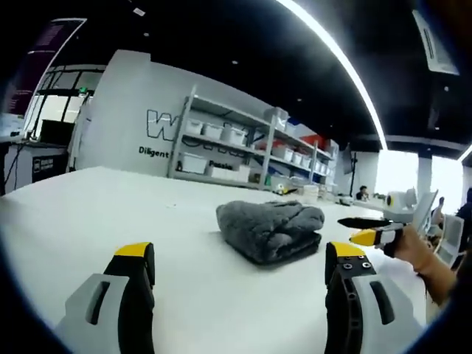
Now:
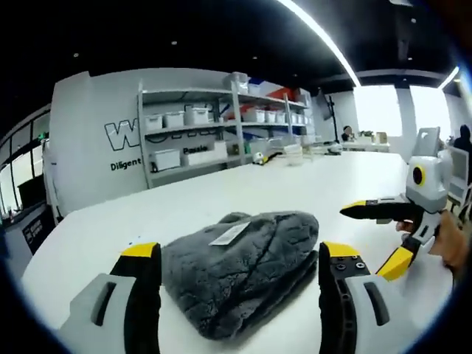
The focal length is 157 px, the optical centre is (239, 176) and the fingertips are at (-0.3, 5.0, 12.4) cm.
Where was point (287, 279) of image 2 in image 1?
[304, 238]
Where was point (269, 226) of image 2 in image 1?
[299, 205]
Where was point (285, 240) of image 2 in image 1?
[307, 214]
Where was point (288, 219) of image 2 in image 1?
[309, 207]
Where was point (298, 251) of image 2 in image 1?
[312, 222]
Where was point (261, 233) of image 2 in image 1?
[295, 206]
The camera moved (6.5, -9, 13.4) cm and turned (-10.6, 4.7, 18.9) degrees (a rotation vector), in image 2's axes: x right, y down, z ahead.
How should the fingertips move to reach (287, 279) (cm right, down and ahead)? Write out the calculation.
Match in image 1: (304, 238)
Lens distortion: too large to triangulate
Depth: about 14.0 cm
Right of the camera: about 5.4 cm
Down from the camera: about 11.4 cm
Offset = (right, down, depth) - fingertips = (5.4, 11.4, 14.0) - (-0.3, 5.0, 12.4) = (5.7, 6.4, 1.6) cm
Between the fingers? no
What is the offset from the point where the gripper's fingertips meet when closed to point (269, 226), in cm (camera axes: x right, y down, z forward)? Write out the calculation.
Match in image 1: (299, 205)
Lens distortion: small
Without the rotation = (299, 205) rotated by (10.6, -4.7, -18.9) degrees = (286, 158)
Shift in y = 158 - 226 = -68 px
Pixels from centre = 158 - 176 = -18 px
Depth = (focal length * move down - pixels from centre * move ahead) / shift = (157 * (-9) - (-18) * 13.4) / (-68) = (-1413 - (-241.2)) / (-68) = -1171.8 / (-68) = 17.2 cm
Right of the camera: about 3.5 cm
Down from the camera: about 5.7 cm
Offset = (right, down, depth) - fingertips = (3.5, 5.7, 17.2) - (-0.3, 5.0, 12.4) = (3.8, 0.7, 4.8) cm
Between the fingers? no
